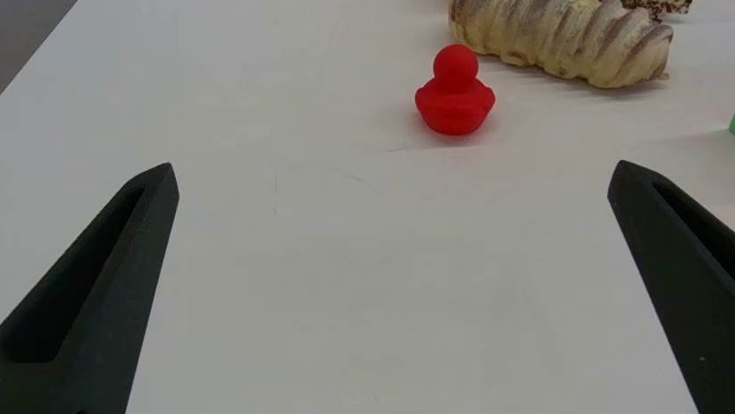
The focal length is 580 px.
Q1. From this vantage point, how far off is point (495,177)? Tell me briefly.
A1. The depth is 0.309 m.

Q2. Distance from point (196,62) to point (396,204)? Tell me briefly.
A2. 0.219 m or so.

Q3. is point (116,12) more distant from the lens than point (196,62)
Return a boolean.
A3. True

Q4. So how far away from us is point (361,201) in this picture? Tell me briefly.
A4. About 0.299 m.

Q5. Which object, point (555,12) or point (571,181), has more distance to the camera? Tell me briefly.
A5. That would be point (555,12).

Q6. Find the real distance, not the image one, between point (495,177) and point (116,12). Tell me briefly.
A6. Approximately 0.384 m.

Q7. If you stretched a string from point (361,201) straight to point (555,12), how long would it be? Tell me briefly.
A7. About 0.187 m apart.

